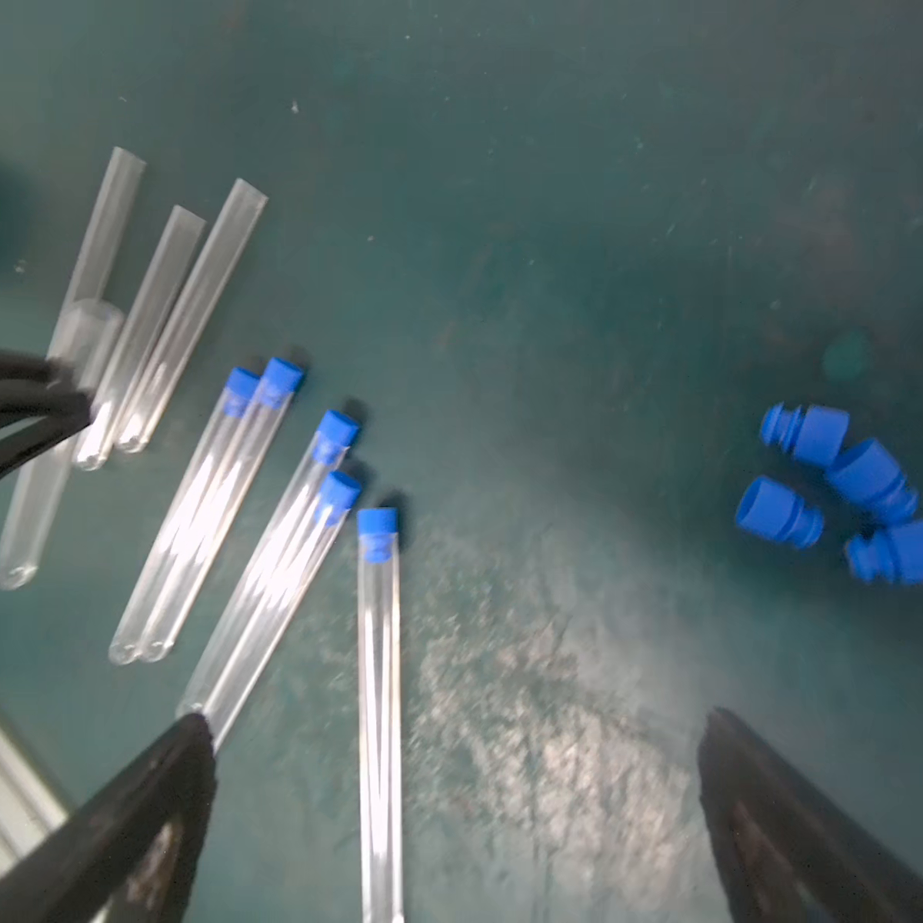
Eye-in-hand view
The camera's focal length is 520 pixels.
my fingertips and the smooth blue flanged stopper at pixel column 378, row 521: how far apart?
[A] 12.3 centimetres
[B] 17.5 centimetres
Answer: [A] 12.3 centimetres
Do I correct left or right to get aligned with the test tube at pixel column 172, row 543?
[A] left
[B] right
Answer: [A] left
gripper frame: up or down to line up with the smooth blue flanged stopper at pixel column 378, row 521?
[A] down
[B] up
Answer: [A] down
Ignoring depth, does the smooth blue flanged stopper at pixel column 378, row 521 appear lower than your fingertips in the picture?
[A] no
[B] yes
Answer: [A] no
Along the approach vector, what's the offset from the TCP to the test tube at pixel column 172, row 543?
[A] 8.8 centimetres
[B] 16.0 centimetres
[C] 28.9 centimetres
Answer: [B] 16.0 centimetres
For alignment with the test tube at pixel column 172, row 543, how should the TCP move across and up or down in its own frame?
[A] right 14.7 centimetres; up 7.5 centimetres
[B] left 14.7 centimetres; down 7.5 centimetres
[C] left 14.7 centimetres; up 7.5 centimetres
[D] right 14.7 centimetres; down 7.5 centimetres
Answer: [B] left 14.7 centimetres; down 7.5 centimetres
